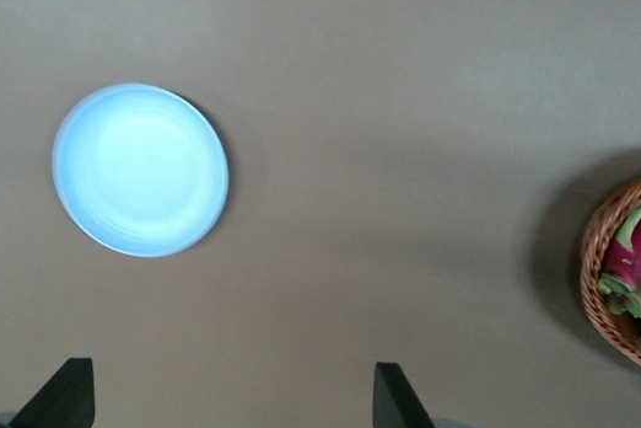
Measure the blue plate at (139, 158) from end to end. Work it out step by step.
Actual size ≈ 20.5 cm
Edge pixels: (76, 106), (204, 234)
Size in the image = √((204 − 76)² + (234 − 106)²) = 181 px
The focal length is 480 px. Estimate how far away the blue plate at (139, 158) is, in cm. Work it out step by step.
Depth = focal length × actual size / size in the image = 480 × 20.5 / 181 = 54.4 cm
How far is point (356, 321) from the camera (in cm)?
61.1
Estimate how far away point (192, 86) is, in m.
0.543
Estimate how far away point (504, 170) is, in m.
0.555
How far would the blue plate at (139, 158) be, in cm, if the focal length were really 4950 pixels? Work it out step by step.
Depth = focal length × actual size / size in the image = 4950 × 20.5 / 181 = 560.6 cm
